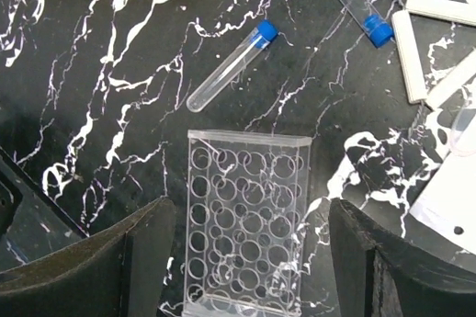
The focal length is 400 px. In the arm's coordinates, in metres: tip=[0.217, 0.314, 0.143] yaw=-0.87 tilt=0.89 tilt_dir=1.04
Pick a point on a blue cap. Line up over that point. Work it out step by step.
Blue cap: pixel (379, 29)
Going straight down, the gripper lands at: (327, 177)
Offset right in the picture ≈ 0.034 m
Offset up in the picture ≈ 0.090 m
Picture right, in the arm's axes = (cos(yaw), sin(yaw)) = (cos(-0.87), sin(-0.87)) = (0.645, -0.764)
Picture up, in the arm's axes = (-sin(yaw), cos(yaw)) = (0.764, 0.645)
Move = offset right × picture right + offset up × picture up = 0.034 × (0.645, -0.764) + 0.090 × (0.764, 0.645) = (0.091, 0.032) m
New position = tip + move = (0.217, 0.314) + (0.091, 0.032) = (0.308, 0.346) m
Length of the move = √(0.091² + 0.032²) = 0.096 m
Lined up before the move (within 0.02 m)? 0.096 ≥ 0.02, so no
